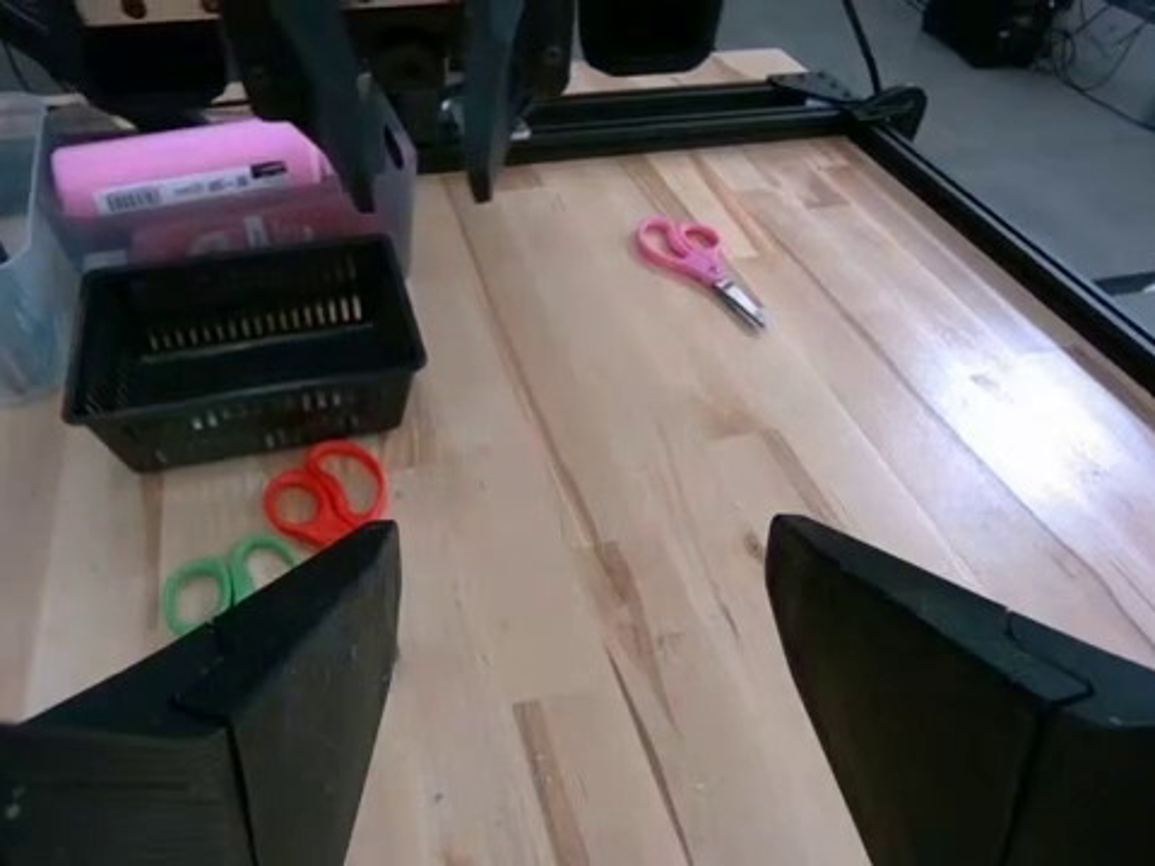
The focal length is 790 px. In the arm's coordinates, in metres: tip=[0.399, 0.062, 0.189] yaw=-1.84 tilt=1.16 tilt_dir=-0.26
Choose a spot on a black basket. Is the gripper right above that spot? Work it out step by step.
Black basket: at (246, 350)
Spot straight below the gripper: below the image
Offset right in the image: about -0.170 m
Offset up in the image: about 0.273 m
Image right, in the arm's axes = (cos(yaw), sin(yaw)) = (cos(-1.84), sin(-1.84)) = (-0.266, -0.964)
Image up, in the arm's axes = (-sin(yaw), cos(yaw)) = (0.964, -0.266)
Move = offset right * image right + offset up * image up = -0.170 * (-0.266, -0.964) + 0.273 * (0.964, -0.266) = (0.308, 0.091) m
New position = tip + move = (0.399, 0.062) + (0.308, 0.091) = (0.707, 0.153) m
Length of the move = sqrt(0.308^2 + 0.091^2) = 0.321 m
Lined up (within 0.02 m)? 0.321 >= 0.02, so no
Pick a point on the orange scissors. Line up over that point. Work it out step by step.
Orange scissors: at (294, 479)
Spot straight below the gripper: below the image
Offset right in the image: about -0.122 m
Offset up in the image: about 0.179 m
Image right, in the arm's axes = (cos(yaw), sin(yaw)) = (cos(-1.84), sin(-1.84)) = (-0.266, -0.964)
Image up, in the arm's axes = (-sin(yaw), cos(yaw)) = (0.964, -0.266)
Move = offset right * image right + offset up * image up = -0.122 * (-0.266, -0.964) + 0.179 * (0.964, -0.266) = (0.205, 0.070) m
New position = tip + move = (0.399, 0.062) + (0.205, 0.070) = (0.604, 0.132) m
Length of the move = sqrt(0.205^2 + 0.070^2) = 0.217 m
Already lined up (within 0.02 m)? 0.217 >= 0.02, so no
